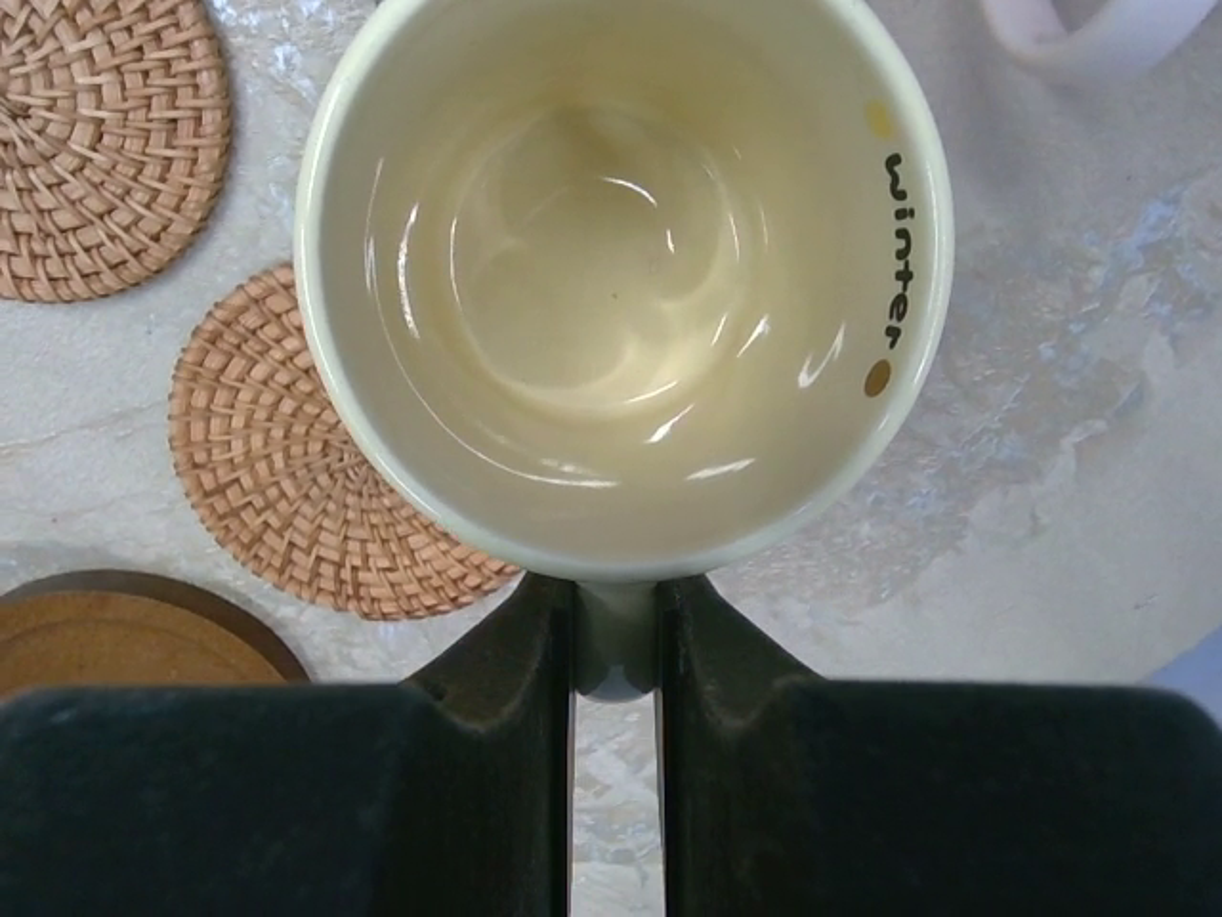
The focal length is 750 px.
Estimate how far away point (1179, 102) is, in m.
0.192
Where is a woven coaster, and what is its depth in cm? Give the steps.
Position in the image: (281, 488)
Endpoints: (196, 328), (411, 616)
Span in the image = √((411 - 196)² + (616 - 328)²) = 359 px
True span ≈ 9.9 cm
Depth = focal length · true span / span in the image = 750 · 9.9 / 359 = 20.7 cm
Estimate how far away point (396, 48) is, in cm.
8.1
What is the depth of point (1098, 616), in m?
0.264
